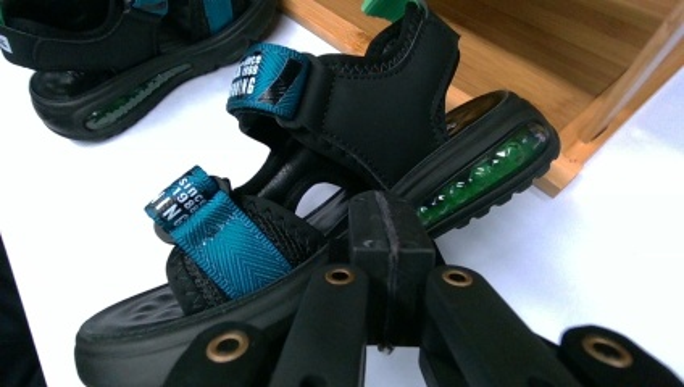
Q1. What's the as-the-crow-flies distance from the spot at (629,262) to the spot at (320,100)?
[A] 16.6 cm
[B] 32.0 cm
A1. A

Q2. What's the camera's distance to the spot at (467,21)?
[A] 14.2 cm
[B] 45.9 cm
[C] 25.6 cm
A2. C

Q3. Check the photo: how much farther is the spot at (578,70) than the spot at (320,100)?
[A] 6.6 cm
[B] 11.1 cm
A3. B

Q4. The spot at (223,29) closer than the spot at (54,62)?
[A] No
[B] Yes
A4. A

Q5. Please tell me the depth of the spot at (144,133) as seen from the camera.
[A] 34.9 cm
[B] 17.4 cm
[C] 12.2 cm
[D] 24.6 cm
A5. D

